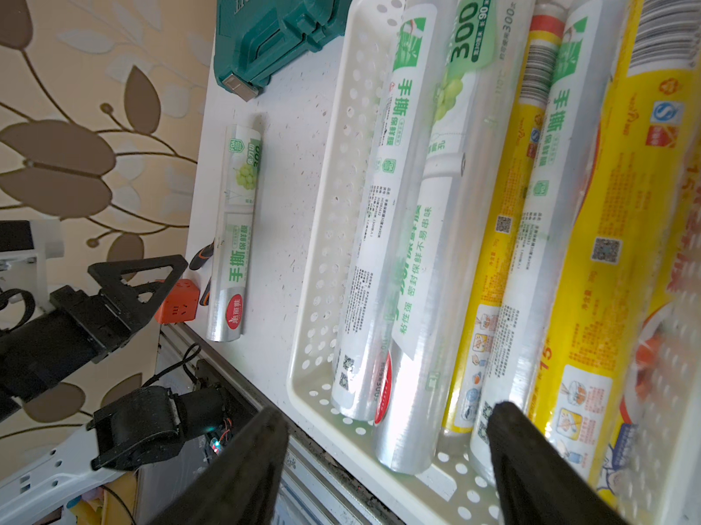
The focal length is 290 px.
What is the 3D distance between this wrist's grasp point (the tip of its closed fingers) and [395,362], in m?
0.11

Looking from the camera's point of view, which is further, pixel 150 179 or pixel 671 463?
pixel 150 179

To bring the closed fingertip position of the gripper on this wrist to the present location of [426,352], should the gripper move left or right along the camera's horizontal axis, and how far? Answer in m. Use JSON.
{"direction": "right", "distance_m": 0.042}

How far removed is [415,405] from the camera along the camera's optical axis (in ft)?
0.66

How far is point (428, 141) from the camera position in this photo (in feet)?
0.67

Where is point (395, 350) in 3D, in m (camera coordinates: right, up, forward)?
(0.033, -0.058, 0.206)

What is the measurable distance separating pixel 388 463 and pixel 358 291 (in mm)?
115

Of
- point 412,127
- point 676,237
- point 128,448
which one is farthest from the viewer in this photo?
point 128,448

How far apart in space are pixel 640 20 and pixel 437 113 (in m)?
0.10

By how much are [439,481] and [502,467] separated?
157 millimetres

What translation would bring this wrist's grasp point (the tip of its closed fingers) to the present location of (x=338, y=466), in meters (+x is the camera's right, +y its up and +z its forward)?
(-0.022, -0.175, 0.257)

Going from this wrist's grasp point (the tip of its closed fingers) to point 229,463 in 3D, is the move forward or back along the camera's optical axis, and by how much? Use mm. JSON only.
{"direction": "back", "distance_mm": 19}

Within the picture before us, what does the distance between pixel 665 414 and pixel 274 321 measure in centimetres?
39.3

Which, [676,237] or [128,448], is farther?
[128,448]

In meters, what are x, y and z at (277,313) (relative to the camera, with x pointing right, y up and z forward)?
(-0.099, -0.066, 0.422)

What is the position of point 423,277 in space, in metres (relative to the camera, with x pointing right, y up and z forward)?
(0.049, -0.009, 0.191)

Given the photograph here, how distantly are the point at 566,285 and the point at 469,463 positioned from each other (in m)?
0.15

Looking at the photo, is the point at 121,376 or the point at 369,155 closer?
the point at 369,155

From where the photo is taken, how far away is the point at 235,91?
1.512ft

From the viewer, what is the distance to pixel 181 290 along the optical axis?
57.6 cm

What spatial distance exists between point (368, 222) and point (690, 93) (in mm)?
180

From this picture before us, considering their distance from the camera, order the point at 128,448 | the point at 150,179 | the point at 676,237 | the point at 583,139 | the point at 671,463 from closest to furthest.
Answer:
the point at 671,463 → the point at 676,237 → the point at 583,139 → the point at 128,448 → the point at 150,179

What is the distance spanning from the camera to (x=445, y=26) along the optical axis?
7.60 inches

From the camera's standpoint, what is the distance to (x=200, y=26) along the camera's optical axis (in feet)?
2.23

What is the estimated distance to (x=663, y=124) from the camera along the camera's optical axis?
120 millimetres

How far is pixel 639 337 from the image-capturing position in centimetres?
13.7

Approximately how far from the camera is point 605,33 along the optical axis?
0.16 meters
